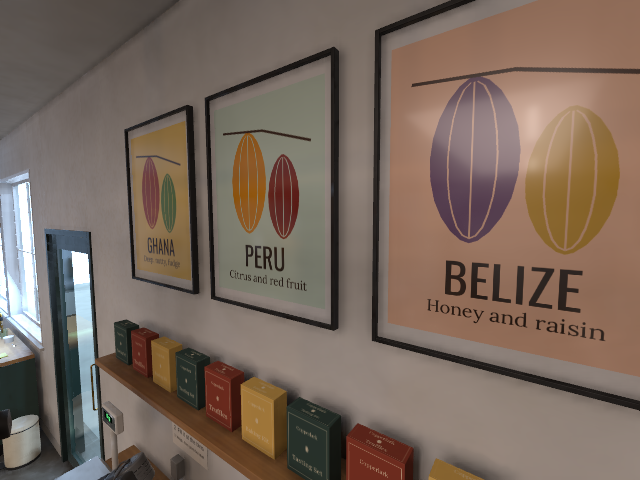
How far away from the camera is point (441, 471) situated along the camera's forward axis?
2.094 feet

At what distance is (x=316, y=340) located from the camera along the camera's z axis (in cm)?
95.0

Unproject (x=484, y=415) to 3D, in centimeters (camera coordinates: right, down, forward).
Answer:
(37.6, 40.1, 68.0)

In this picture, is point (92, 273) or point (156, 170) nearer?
point (156, 170)

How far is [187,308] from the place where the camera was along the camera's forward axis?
4.526ft

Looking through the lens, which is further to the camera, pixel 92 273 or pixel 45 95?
pixel 45 95

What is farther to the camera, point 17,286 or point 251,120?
point 17,286

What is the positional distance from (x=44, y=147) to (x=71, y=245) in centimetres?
91.6

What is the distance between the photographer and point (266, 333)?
42.60 inches

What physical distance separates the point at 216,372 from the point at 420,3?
1.238m

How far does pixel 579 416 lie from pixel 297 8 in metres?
1.243

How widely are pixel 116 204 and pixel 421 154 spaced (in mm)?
1782

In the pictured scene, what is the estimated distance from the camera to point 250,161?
1051mm

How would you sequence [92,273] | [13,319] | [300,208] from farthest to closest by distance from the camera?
[13,319] → [92,273] → [300,208]

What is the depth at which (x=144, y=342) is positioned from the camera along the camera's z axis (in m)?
1.359

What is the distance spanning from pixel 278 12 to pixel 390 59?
1.537 ft

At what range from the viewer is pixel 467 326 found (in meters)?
0.675

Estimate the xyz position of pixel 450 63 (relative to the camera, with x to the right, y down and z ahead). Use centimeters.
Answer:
(29.0, -39.2, 66.0)

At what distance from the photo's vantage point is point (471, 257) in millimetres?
661

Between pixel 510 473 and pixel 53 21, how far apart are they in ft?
7.819

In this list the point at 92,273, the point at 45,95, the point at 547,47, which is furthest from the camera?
the point at 45,95

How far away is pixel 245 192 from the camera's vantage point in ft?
3.532

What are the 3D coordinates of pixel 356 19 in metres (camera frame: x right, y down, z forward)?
(0.098, -0.592, 0.799)
